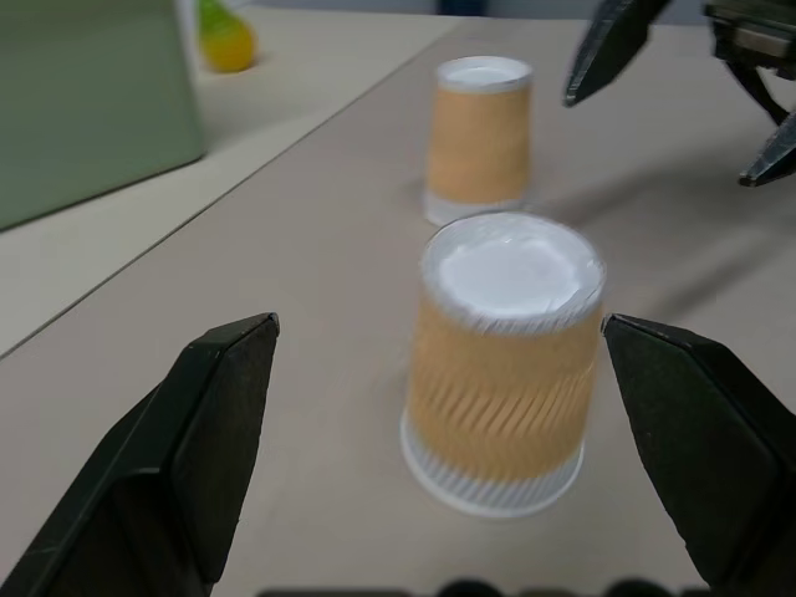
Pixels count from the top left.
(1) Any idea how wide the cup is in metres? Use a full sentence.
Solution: The breadth of the cup is about 0.063 meters.
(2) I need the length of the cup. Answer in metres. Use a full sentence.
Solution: At its longest, the cup measures roughly 0.112 meters.
